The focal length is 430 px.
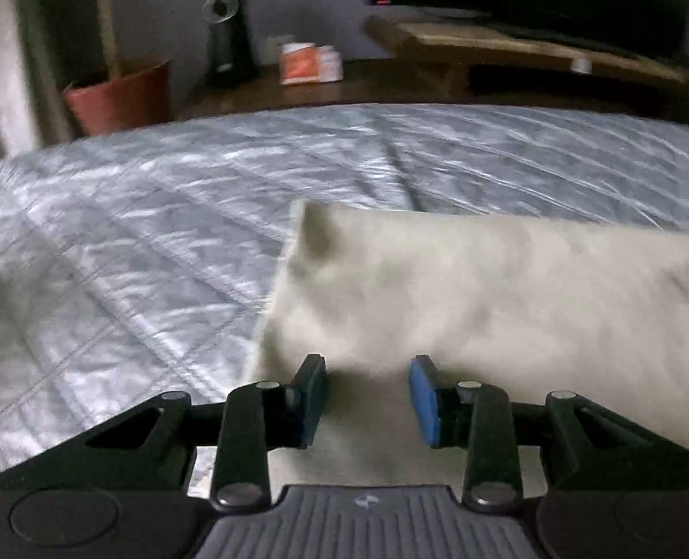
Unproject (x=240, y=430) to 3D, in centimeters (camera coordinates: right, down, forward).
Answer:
(-2.1, 3.0, 8.3)

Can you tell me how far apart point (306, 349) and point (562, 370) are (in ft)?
0.349

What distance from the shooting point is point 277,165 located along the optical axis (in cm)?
30.4

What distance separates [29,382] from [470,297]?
0.215 m

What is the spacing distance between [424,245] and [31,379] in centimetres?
20.8

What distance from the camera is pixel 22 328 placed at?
0.191 m

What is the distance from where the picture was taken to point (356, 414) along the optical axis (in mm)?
153

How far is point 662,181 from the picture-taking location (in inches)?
11.56

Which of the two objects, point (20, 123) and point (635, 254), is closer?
point (635, 254)

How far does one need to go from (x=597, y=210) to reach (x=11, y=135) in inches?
44.69

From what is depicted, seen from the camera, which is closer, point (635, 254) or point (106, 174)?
point (635, 254)

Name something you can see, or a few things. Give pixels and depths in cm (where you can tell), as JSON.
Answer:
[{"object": "pale folded garment", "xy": [515, 296], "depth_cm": 19.4}, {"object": "wooden stand", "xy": [515, 43]}, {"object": "terracotta plant pot", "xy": [122, 97]}, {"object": "grey quilted bedspread", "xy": [137, 234], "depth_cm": 24.8}, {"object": "orange-and-white box", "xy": [309, 65]}]

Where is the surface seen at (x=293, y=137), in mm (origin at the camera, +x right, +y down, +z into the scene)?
(-42, -114, 339)

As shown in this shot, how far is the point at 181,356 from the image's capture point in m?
0.182

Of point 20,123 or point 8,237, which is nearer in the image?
point 8,237

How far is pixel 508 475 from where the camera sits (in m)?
0.064

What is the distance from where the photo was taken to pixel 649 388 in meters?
0.154

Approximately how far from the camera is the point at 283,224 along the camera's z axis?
250mm
